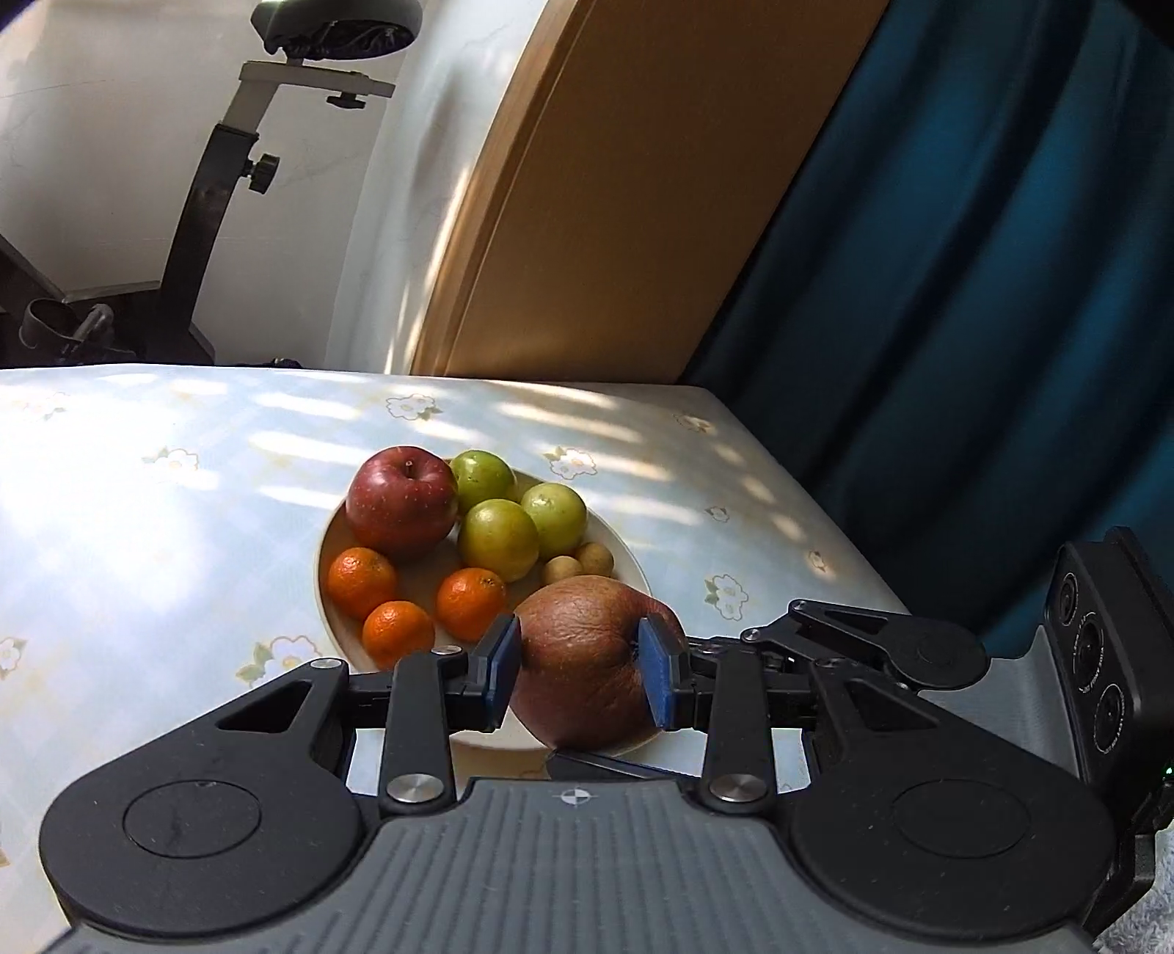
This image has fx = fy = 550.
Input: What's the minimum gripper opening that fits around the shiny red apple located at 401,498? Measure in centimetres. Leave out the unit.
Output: 5.8
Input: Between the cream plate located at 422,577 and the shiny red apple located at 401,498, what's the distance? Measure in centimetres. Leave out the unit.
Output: 5.7
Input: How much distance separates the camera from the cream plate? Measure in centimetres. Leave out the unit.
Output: 30.1
